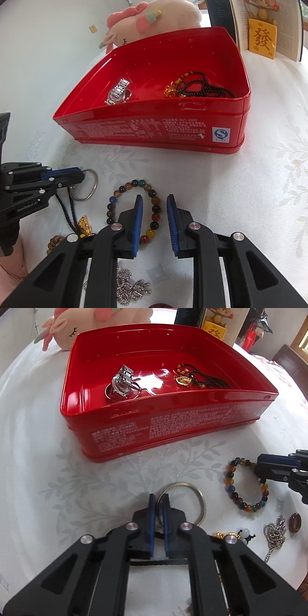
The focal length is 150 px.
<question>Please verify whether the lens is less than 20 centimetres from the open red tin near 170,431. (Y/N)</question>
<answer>Y</answer>
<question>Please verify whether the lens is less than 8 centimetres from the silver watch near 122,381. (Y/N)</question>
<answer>N</answer>
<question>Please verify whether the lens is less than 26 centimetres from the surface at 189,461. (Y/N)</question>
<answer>Y</answer>
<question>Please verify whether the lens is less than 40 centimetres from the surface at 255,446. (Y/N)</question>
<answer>Y</answer>
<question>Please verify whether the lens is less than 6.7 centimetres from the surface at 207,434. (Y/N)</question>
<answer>N</answer>
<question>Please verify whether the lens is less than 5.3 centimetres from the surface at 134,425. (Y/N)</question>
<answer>N</answer>
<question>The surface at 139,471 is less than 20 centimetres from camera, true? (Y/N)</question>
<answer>Y</answer>
